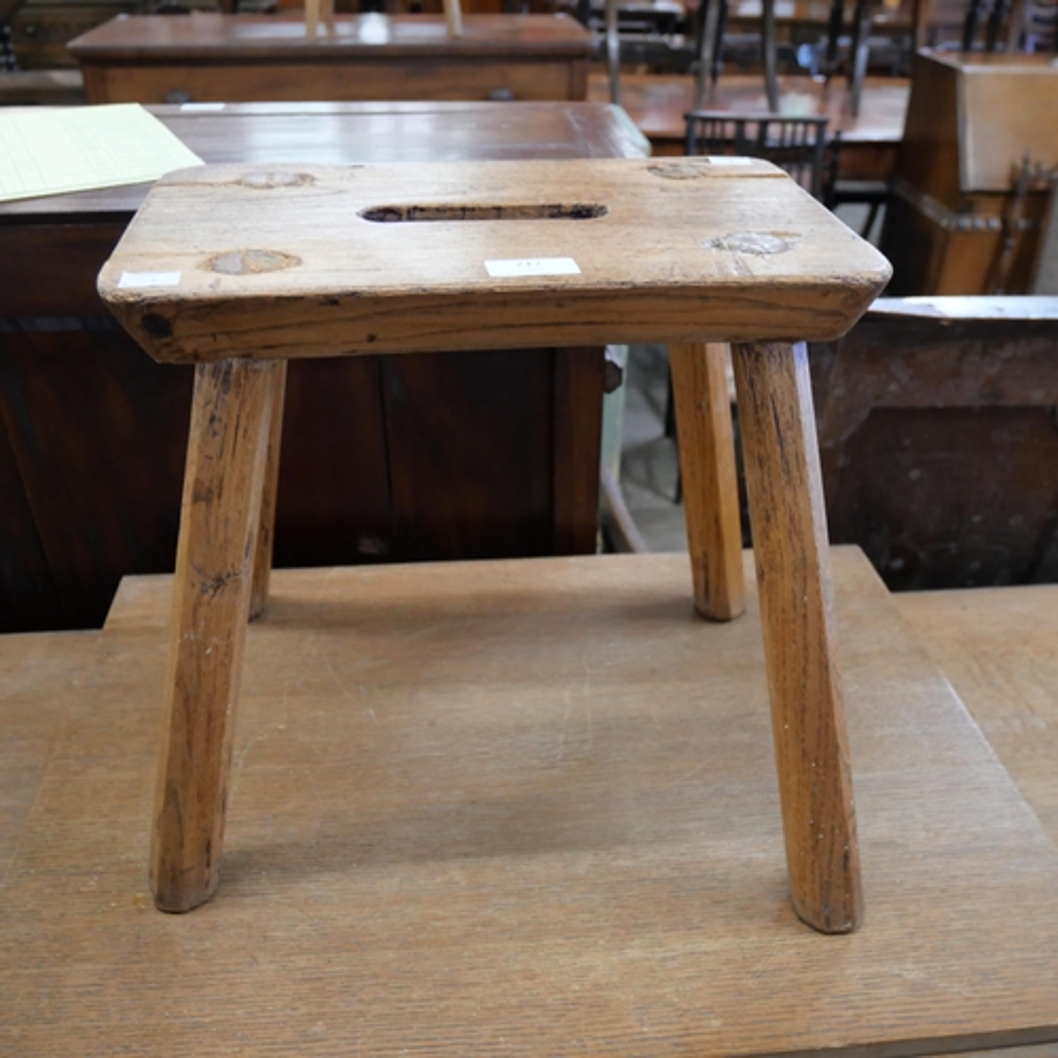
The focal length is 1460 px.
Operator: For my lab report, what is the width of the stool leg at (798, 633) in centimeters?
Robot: 3.3 centimetres.
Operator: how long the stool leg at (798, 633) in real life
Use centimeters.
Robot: 28.0 centimetres.
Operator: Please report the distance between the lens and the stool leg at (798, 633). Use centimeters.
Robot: 69.6 centimetres.
